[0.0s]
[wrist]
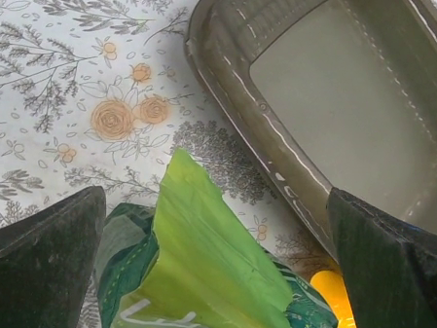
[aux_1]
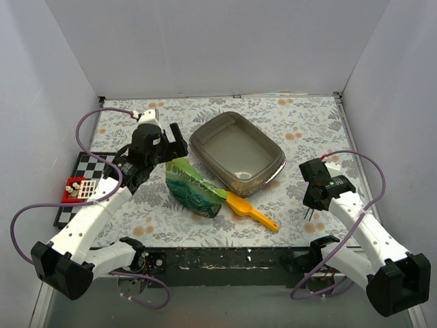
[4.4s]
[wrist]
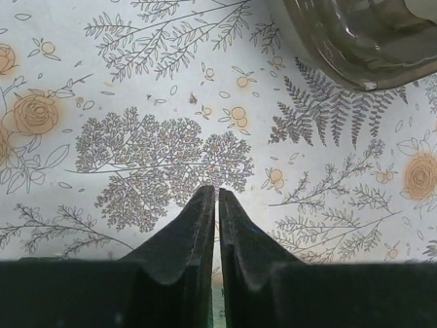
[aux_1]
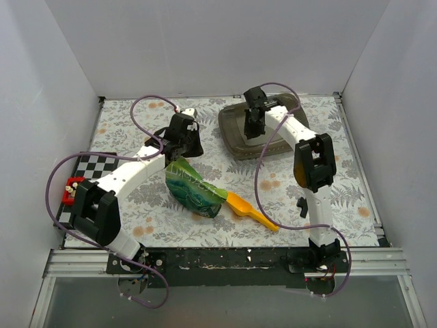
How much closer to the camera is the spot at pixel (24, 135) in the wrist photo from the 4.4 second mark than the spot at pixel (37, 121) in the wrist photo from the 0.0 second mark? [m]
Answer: 0.094 meters
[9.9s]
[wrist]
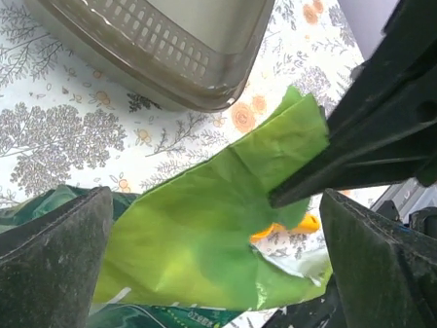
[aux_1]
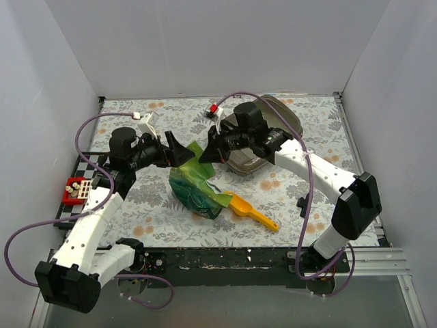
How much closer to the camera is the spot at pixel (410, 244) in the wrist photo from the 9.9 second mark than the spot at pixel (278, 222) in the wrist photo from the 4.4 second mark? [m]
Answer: 0.226 meters
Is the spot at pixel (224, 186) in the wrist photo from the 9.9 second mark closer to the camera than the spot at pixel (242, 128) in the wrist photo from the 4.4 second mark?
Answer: Yes
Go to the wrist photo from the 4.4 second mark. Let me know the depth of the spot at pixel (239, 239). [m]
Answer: Approximately 0.095 meters
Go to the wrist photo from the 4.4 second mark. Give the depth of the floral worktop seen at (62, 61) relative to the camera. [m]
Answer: Approximately 0.249 meters
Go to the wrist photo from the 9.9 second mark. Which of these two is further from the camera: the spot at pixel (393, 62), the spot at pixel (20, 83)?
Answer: The spot at pixel (20, 83)
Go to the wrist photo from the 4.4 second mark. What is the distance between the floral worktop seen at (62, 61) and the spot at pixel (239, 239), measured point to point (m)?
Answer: Approximately 0.206 meters
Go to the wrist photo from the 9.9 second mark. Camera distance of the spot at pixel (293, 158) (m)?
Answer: Approximately 0.168 meters
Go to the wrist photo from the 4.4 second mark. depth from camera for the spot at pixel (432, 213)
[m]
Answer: Approximately 0.370 meters
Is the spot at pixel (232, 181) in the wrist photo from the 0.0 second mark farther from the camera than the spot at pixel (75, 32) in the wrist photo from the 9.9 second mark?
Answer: Yes
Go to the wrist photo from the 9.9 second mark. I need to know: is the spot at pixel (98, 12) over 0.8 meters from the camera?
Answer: No
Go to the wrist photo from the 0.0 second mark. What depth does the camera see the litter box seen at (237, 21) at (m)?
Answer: Approximately 0.325 meters
